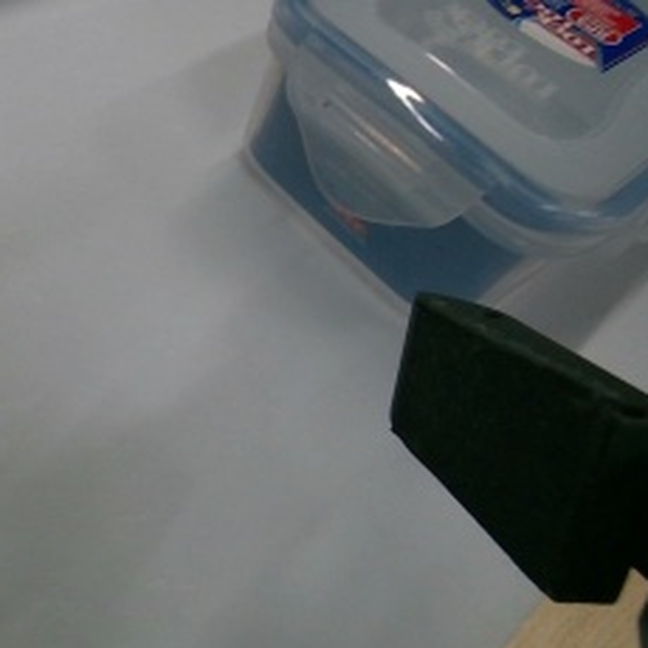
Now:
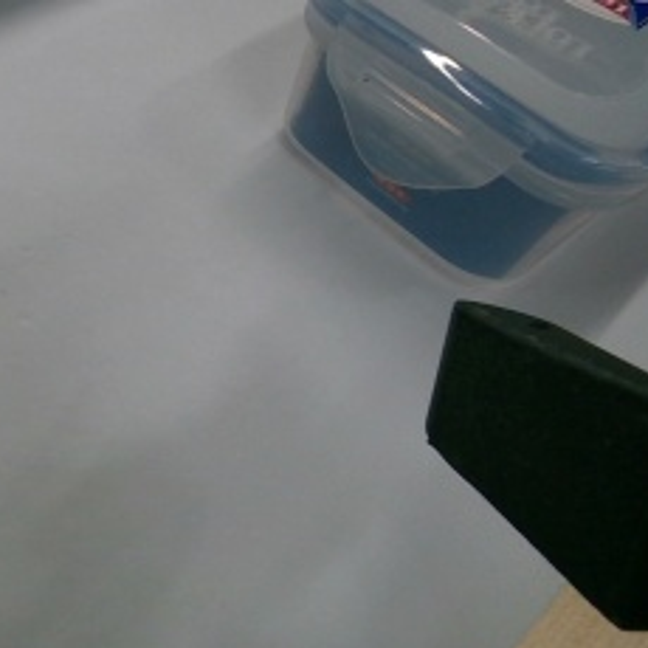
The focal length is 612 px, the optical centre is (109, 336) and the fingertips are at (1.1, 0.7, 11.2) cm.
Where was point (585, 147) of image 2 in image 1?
[544, 194]
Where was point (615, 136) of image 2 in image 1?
[575, 184]
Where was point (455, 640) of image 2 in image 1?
out of view
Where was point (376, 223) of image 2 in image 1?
[332, 254]
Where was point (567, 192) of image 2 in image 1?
[524, 239]
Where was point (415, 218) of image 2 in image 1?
[371, 252]
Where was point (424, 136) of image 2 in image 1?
[383, 169]
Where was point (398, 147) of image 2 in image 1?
[357, 179]
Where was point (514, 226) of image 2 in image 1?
[469, 270]
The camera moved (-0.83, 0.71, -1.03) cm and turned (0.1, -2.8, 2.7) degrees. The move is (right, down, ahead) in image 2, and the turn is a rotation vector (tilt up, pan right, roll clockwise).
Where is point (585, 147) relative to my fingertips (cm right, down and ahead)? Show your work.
In image 1: (544, 194)
Lens distortion: small
Corrected for the turn = (544, 194) rotated by (-0.1, 2.8, -2.7) degrees = (583, 168)
Disparity in y = 168 − 147 = 21 px
Pixels from centre = 168 − 336 = -168 px
Depth = (focal length × move down − pixels from centre × move ahead) ÷ disparity = (612 × 0.71 − (-168) × (-1.03)) ÷ 21 = (434.52 − 173.04) ÷ 21 = 261.48 ÷ 21 = 12.5 cm
Right of the camera = (x − centre x) × depth ÷ focal length = (585 − 109) × 12.5 ÷ 612 = 9.7 cm
Down from the camera = (y − centre y) × depth ÷ focal length = (147 − 336) × 12.5 ÷ 612 = -3.9 cm
From the fingertips = (right, down, depth) − fingertips = (9.7, -3.9, 12.5) − (1.1, 0.7, 11.2) = (8.6, -4.6, 1.3) cm
Would the fingertips close on that exact spot? no
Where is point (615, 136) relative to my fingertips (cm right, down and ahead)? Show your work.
In image 1: (575, 184)
Lens distortion: small
Corrected for the turn = (575, 184) rotated by (-0.1, 2.8, -2.7) degrees = (616, 156)
Disparity in y = 156 − 136 = 20 px
Pixels from centre = 156 − 336 = -180 px
Depth = (focal length × move down − pixels from centre × move ahead) ÷ disparity = (612 × 0.71 − (-180) × (-1.03)) ÷ 20 = (434.52 − 185.4) ÷ 20 = 249.12 ÷ 20 = 12.5 cm
Right of the camera ≈ 10.5 cm
Down from the camera ≈ -4.1 cm
From the fingertips = (right, down, depth) − fingertips = (10.5, -4.1, 12.5) − (1.1, 0.7, 11.2) = (9.4, -4.8, 1.3) cm
Would the fingertips close on that exact spot? no
